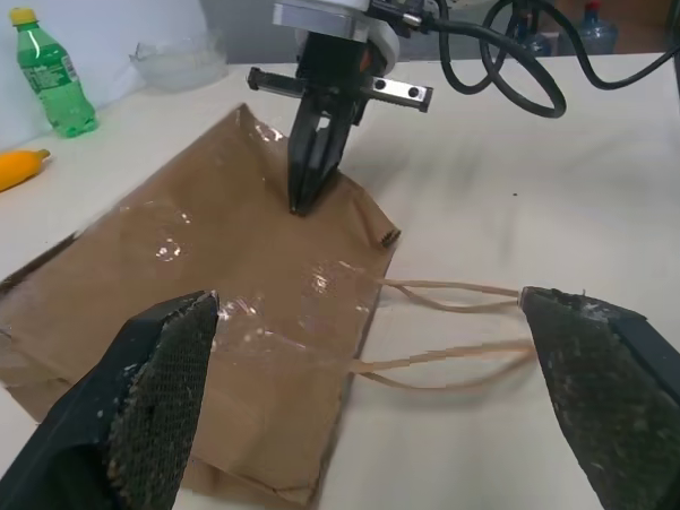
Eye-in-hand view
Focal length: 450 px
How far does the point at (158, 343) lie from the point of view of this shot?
About 7.0 cm.
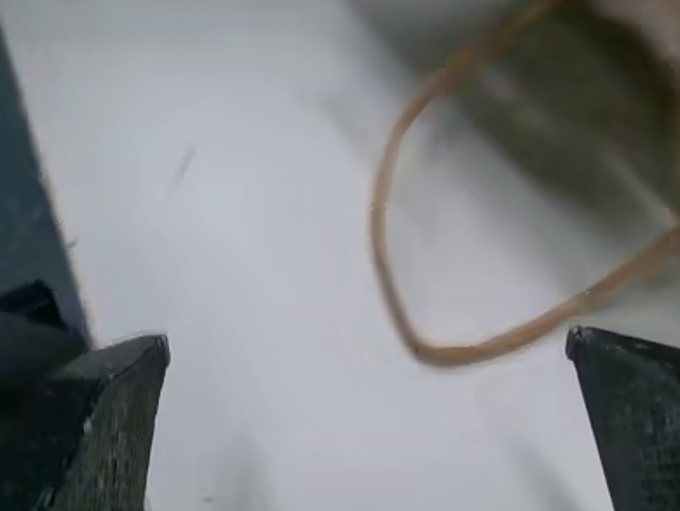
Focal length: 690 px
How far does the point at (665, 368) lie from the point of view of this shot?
About 8.1 cm.
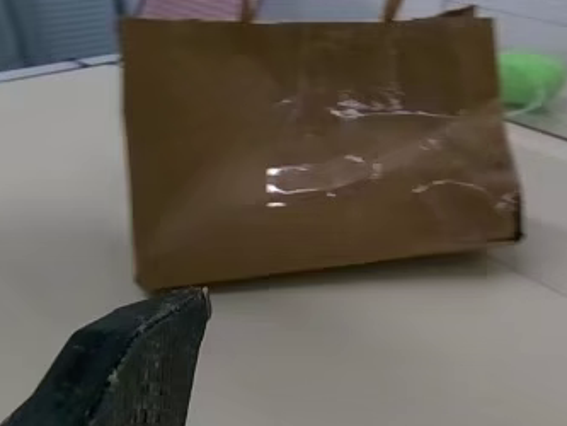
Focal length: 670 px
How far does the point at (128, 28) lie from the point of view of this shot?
About 35.2 cm.
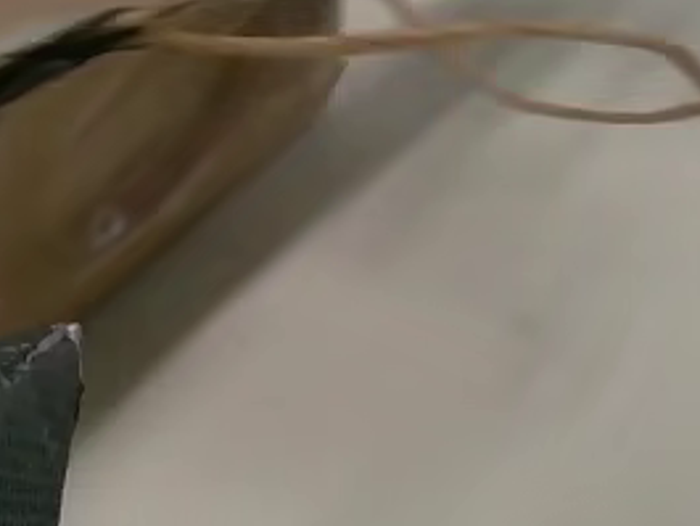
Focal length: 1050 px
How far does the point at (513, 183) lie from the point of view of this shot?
About 31.4 cm.
